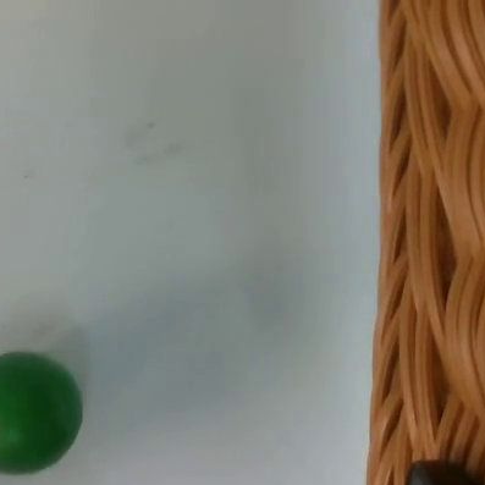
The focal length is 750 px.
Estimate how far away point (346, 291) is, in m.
0.353
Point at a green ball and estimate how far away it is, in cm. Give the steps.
Position in the image: (21, 412)
Edges: (19, 352), (19, 473)
Apparent size = 473 − 352 = 121 px
Real size ≈ 4.1 cm
Distance from the camera = focal length × real size / apparent size = 750 × 4.1 / 121 = 25.4 cm
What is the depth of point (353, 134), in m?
0.356
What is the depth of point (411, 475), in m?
0.134
